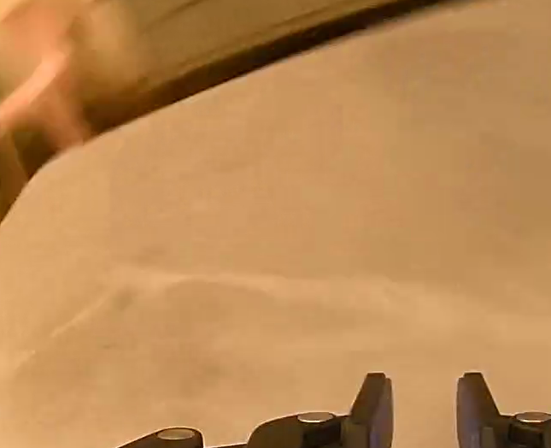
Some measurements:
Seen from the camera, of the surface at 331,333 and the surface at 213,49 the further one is the surface at 213,49.
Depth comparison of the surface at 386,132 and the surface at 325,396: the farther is the surface at 386,132.
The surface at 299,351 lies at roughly 8 in from the camera.
